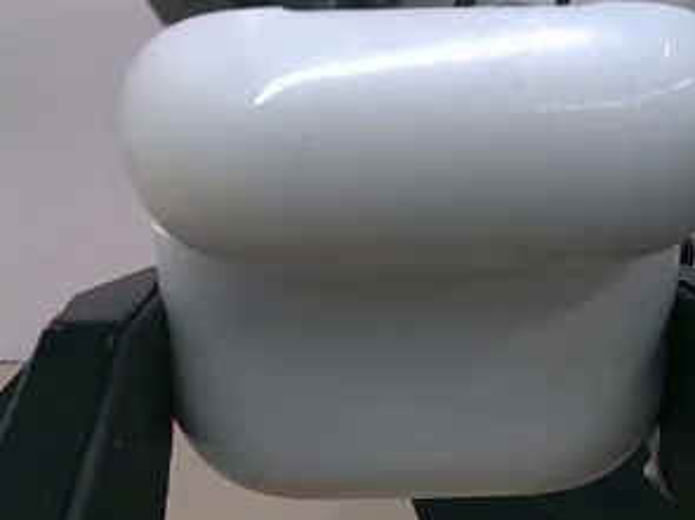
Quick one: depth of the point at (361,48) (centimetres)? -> Around 7.1 centimetres.
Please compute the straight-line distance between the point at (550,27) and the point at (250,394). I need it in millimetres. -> Around 43 millimetres.
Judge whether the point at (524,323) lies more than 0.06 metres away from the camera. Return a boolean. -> True
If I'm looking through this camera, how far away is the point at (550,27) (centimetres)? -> Around 7.3 centimetres.
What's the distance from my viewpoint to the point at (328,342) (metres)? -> Around 0.086 metres.
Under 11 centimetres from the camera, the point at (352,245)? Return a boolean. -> True
